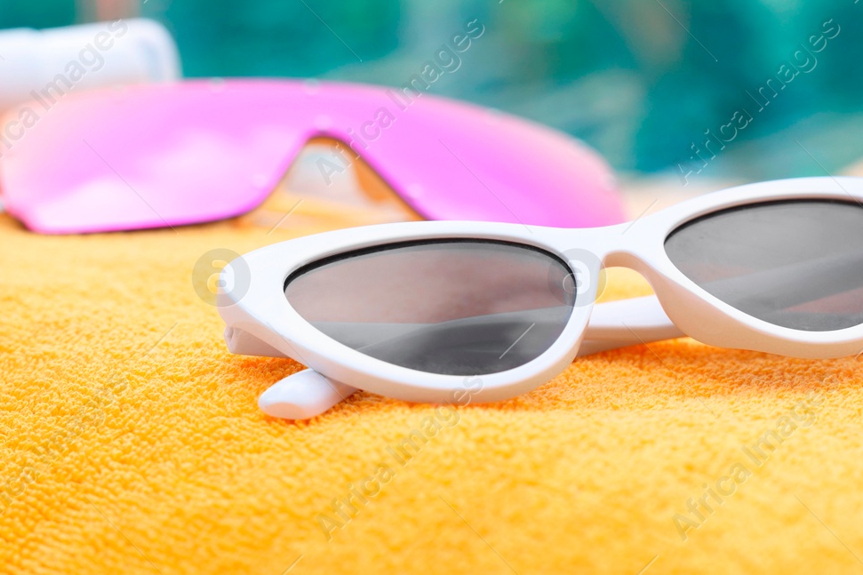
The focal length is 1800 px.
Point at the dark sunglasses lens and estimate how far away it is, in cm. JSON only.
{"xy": [440, 302], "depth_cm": 34.5}
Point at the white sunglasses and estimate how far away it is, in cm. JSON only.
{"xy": [553, 291], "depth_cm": 34.7}
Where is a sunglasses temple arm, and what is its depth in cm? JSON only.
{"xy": [660, 326], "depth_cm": 36.9}
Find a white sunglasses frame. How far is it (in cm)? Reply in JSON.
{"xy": [587, 257], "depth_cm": 35.1}
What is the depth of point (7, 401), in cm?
35.7
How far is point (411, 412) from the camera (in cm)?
32.5
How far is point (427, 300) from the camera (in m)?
0.344
